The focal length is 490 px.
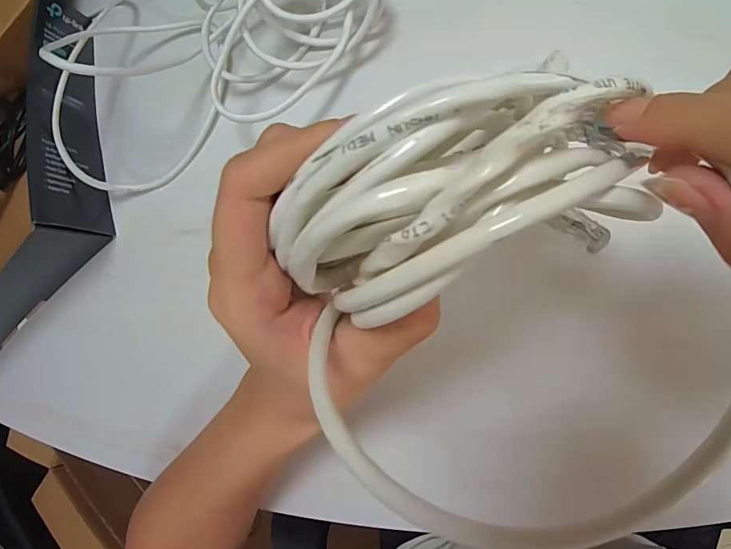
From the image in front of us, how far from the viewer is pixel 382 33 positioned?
0.882ft

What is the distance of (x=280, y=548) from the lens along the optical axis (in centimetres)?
43.1

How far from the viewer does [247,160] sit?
12.3 centimetres

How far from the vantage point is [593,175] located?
0.097 metres

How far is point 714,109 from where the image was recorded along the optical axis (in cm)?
7.0
